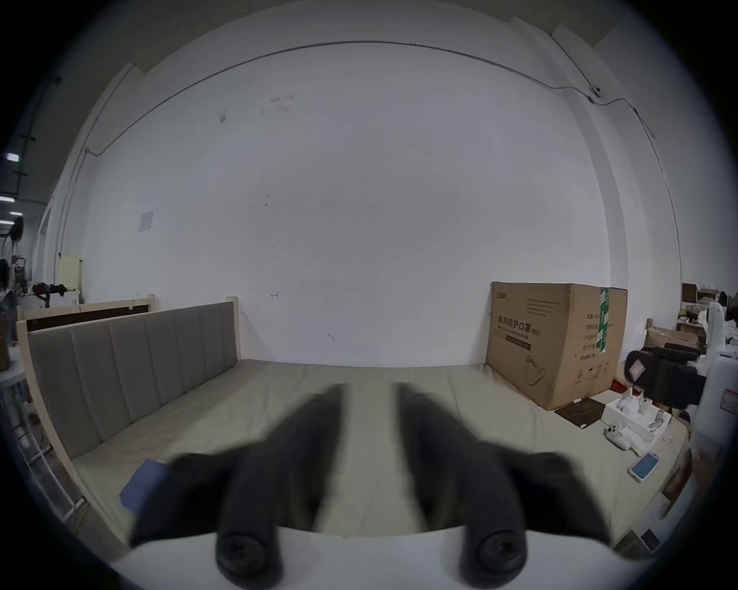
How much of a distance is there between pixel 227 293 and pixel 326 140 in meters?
1.127

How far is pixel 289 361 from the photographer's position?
1.183m

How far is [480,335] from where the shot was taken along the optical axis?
3.852 ft

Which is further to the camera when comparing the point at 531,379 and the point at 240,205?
the point at 240,205

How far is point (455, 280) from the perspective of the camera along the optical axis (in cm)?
115.7

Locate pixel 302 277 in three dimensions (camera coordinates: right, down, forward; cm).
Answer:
(-36.8, -10.2, 116.0)

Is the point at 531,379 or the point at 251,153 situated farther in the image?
the point at 251,153

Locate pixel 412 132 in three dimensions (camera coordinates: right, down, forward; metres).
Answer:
(0.270, -1.027, 1.104)

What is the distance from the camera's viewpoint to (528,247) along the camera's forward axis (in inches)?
44.42

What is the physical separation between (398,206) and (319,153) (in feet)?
1.937

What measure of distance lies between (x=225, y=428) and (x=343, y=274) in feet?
2.955

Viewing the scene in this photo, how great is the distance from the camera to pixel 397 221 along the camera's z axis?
3.741 ft

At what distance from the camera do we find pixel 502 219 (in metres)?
1.125

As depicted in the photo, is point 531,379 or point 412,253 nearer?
point 531,379

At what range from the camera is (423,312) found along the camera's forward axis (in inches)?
45.96

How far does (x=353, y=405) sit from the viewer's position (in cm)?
75.3

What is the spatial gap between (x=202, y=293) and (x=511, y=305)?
5.994 feet

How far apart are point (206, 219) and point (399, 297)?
1349 mm

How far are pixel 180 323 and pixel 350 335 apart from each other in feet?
2.774

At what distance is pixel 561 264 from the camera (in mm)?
1119

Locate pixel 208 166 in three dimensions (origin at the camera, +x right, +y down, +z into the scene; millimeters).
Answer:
(-1167, -946, 1119)
